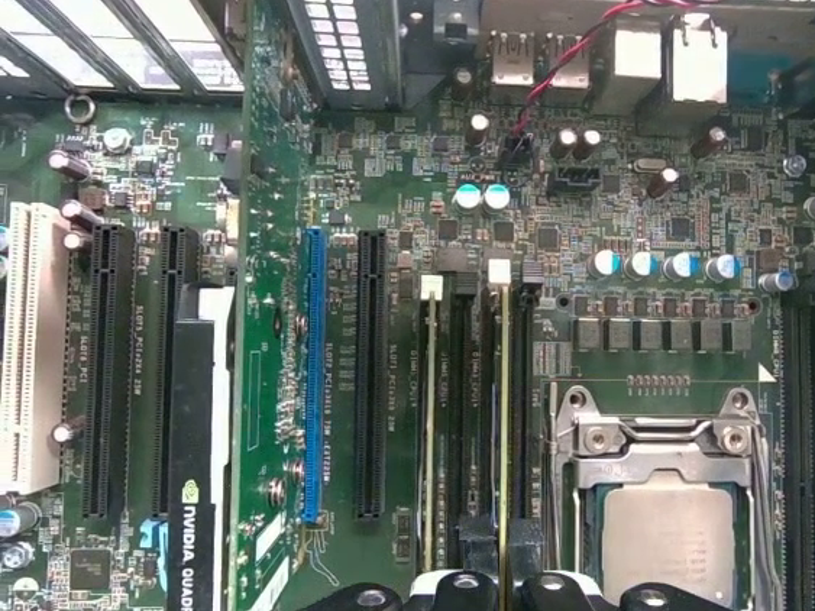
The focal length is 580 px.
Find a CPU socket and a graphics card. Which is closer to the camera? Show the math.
CPU socket: at (673, 524), depth ≈ 18.3 cm
Graphics card: at (196, 549), depth ≈ 11.4 cm
Depths: 11.4 < 18.3
Answer: graphics card
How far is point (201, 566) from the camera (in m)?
0.11
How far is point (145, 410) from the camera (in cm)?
18.1
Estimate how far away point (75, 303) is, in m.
0.18
